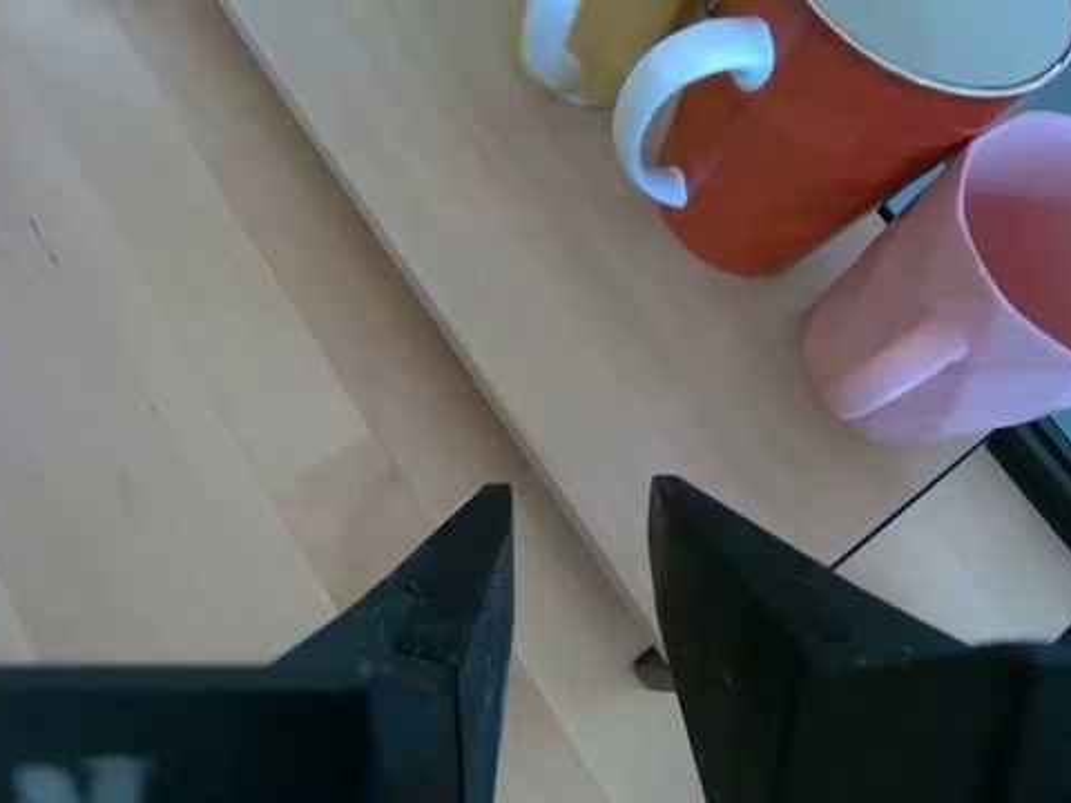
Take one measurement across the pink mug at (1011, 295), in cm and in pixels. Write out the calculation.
Real size ≈ 8.5 cm
Edge pixels: (974, 141), (1041, 416)
Size in the image = sqrt((1041 - 974)^2 + (416 - 141)^2) = 283 px
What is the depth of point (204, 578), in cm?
26.7
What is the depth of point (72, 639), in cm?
25.4
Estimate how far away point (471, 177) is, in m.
0.294
